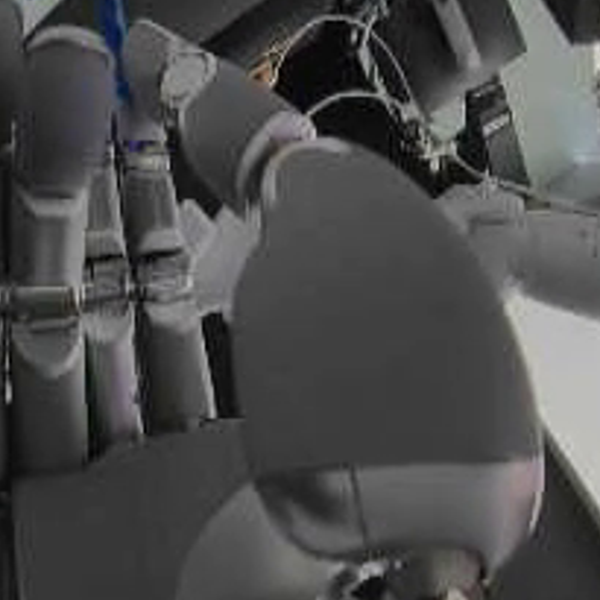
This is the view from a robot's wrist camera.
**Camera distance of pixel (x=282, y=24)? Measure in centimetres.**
The depth is 131.4cm.

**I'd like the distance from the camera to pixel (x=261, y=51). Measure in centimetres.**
Approximately 137.4cm.

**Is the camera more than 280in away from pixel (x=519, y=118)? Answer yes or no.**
No

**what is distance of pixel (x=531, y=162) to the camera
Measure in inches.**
Estimated at 146.6in.

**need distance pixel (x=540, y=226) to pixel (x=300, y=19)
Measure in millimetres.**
My estimate is 1238mm.

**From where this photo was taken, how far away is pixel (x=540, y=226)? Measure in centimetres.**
Pixel (x=540, y=226) sits about 43.7cm away.

